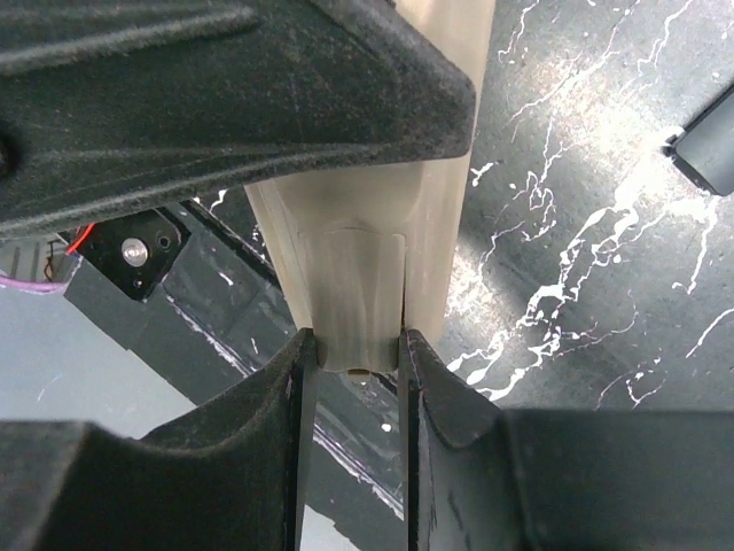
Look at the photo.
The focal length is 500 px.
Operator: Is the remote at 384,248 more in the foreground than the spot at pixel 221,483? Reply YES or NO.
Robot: NO.
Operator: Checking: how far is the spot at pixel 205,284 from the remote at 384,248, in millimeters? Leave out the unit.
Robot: 255
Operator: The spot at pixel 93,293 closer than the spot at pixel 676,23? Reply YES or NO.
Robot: NO.
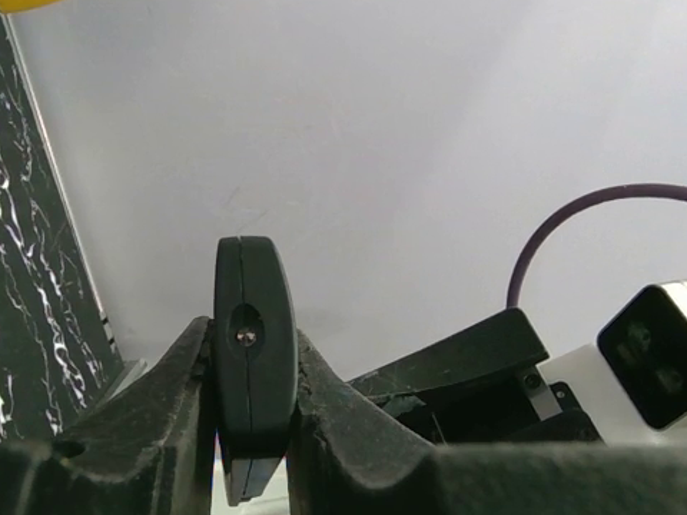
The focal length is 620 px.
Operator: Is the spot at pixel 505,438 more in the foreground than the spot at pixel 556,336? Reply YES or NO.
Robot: YES.
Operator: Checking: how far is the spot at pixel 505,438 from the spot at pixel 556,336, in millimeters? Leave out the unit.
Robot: 629
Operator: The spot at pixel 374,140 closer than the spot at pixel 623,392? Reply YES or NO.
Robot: NO.
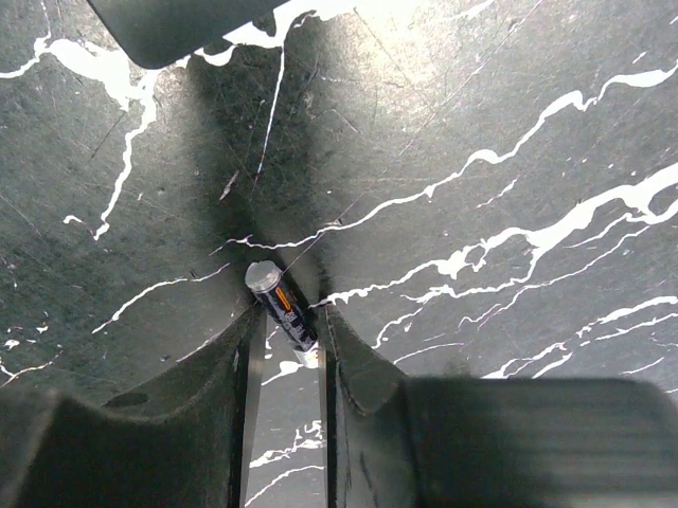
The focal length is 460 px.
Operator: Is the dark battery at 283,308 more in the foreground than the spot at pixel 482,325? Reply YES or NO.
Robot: YES.
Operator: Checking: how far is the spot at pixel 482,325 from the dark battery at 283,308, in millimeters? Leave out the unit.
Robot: 73
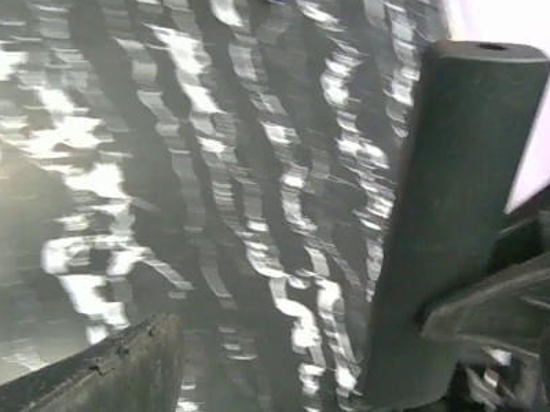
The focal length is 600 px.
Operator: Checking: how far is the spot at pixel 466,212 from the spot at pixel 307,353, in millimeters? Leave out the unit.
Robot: 316
